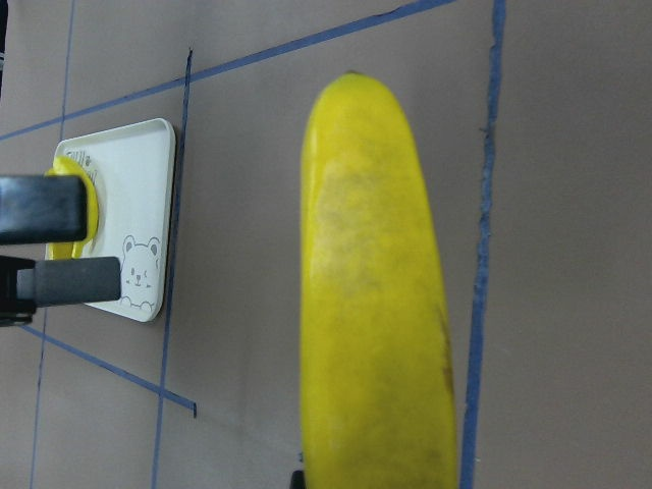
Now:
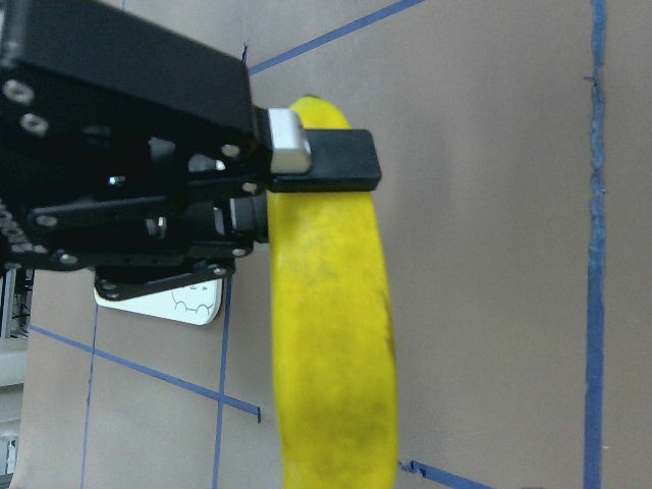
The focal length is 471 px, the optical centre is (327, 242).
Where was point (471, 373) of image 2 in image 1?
hidden
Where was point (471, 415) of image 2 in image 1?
hidden
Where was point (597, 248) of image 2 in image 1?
[481, 285]
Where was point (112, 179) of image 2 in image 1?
moved
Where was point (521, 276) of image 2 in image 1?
hidden
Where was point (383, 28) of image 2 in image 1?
[316, 53]
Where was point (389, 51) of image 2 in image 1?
[320, 77]
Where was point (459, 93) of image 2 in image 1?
hidden
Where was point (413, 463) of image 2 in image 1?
hidden
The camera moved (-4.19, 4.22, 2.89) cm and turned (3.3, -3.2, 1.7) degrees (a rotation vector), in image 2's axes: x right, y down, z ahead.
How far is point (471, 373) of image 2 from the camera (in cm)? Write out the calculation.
In image 1: hidden, so can't triangulate
Depth ≈ 34.9 cm
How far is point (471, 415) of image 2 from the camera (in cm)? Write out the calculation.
In image 1: hidden, so can't triangulate
Depth ≈ 34.6 cm
